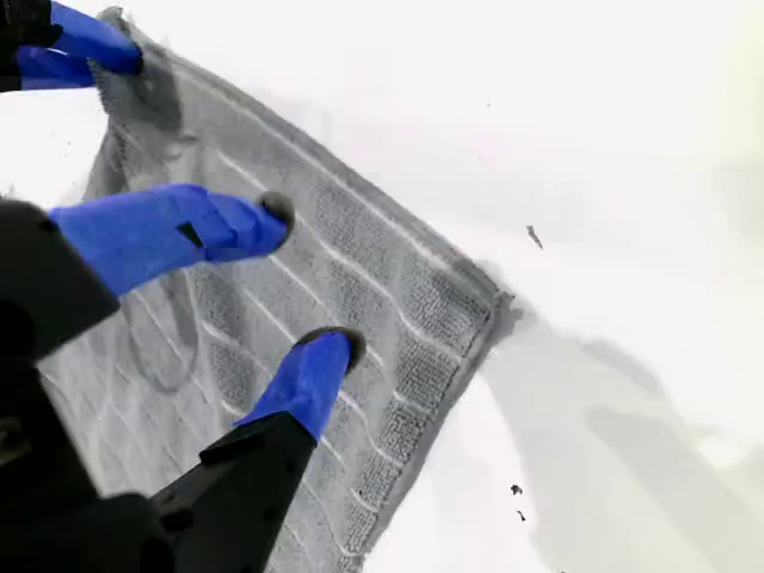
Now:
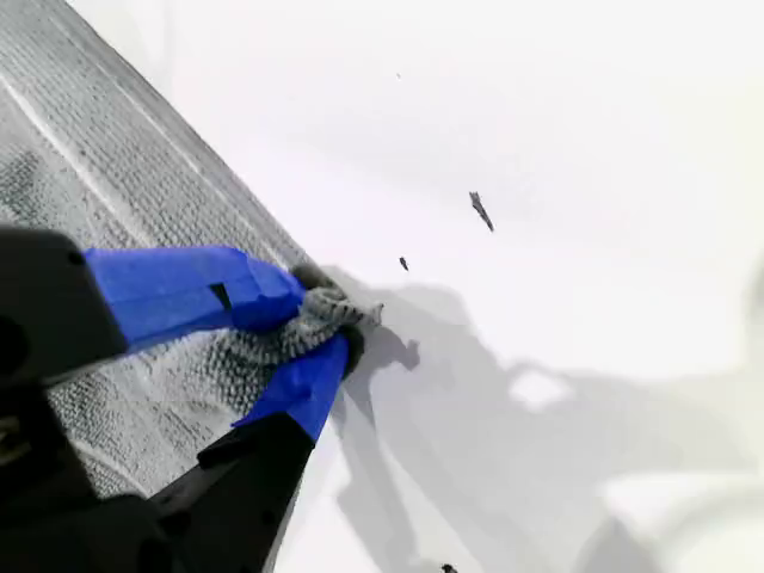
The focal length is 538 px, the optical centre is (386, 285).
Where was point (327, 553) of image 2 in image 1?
[450, 555]
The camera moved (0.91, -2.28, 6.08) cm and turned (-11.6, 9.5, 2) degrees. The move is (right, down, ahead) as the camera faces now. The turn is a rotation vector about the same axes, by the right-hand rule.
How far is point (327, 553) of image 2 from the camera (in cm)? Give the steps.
Same point in image 1: (450, 555)
Lens distortion: small
Corrected for the turn = (450, 555) rotated by (11.6, -9.5, -2) degrees = (366, 428)
Disparity in y = 428 - 553 = -125 px
Pixels from centre = 428 - 285 = 143 px
Depth = (focal length · move down - pixels from centre · move ahead) / disparity = (538 · (-2.28) - 143 · 6.08) / (-125) = (-1226.64 - 869.44) / (-125) = -2096.08 / (-125) = 16.8 cm
